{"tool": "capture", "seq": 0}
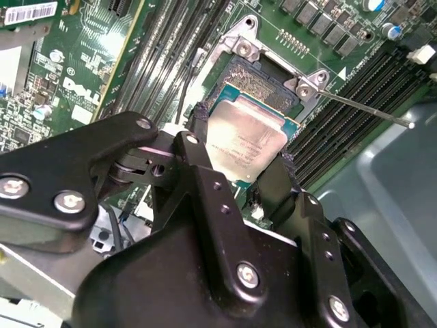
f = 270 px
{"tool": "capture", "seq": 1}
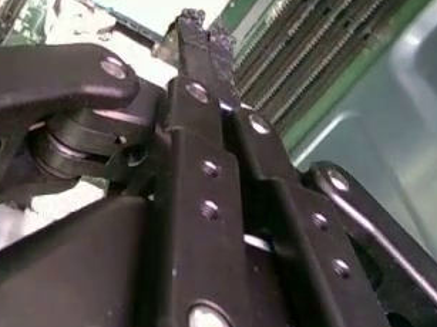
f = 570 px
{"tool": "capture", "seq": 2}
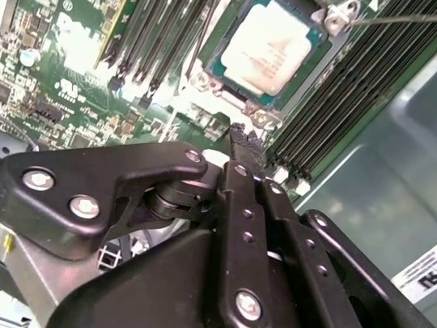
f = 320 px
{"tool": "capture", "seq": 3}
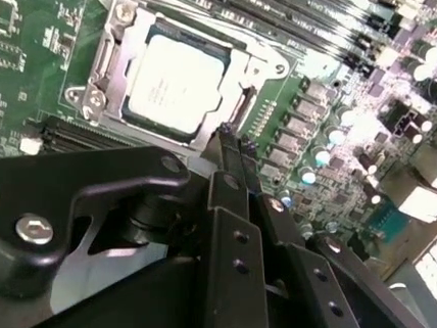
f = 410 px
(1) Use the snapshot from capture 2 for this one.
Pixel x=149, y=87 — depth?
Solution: approx. 204mm
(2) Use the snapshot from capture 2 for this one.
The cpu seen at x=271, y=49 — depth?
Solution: approx. 191mm
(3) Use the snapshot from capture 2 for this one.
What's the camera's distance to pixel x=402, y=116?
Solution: approx. 206mm
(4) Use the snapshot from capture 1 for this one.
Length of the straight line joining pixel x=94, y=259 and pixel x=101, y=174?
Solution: approx. 40mm
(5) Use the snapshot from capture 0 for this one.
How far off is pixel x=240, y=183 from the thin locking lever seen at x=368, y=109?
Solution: approx. 78mm
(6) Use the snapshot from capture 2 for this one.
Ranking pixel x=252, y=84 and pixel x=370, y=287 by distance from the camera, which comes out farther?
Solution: pixel x=252, y=84
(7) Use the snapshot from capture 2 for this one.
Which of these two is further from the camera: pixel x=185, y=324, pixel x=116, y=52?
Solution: pixel x=116, y=52
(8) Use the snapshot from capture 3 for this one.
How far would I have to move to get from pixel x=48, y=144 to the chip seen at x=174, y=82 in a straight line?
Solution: approx. 77mm
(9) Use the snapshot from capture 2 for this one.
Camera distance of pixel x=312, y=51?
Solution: approx. 196mm
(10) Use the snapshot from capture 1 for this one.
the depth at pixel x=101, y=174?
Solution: approx. 112mm
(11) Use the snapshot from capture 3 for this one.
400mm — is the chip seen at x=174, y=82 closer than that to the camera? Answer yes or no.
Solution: yes
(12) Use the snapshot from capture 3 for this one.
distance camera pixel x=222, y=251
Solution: approx. 83mm
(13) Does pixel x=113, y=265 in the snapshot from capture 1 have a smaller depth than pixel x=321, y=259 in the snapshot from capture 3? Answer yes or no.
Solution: yes
